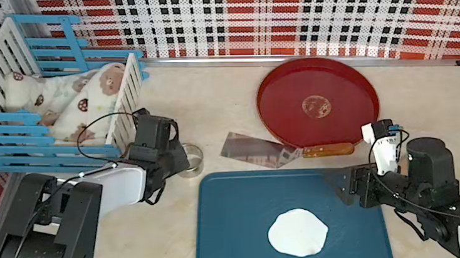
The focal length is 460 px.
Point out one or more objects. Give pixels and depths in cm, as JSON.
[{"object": "knife with wooden handle", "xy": [276, 154], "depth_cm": 105.3}]
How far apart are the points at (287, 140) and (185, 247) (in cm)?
32.5
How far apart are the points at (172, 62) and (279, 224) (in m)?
0.600
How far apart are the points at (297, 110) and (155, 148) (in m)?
0.444
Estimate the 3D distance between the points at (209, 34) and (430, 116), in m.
0.609
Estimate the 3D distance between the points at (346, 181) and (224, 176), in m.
0.340
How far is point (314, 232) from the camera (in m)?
0.918
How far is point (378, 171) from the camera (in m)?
0.771
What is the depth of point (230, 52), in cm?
128.3
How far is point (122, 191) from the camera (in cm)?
65.5
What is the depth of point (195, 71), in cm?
122.9
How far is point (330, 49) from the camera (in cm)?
127.9
